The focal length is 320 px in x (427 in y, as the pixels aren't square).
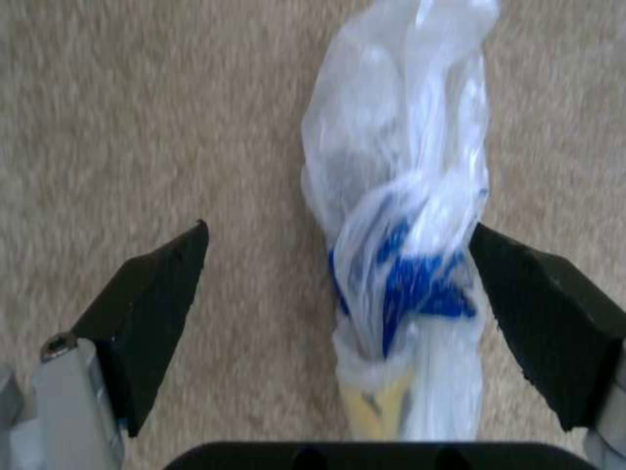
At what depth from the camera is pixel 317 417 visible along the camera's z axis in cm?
20.4

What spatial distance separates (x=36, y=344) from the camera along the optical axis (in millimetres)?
152

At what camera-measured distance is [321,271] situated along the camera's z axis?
205mm
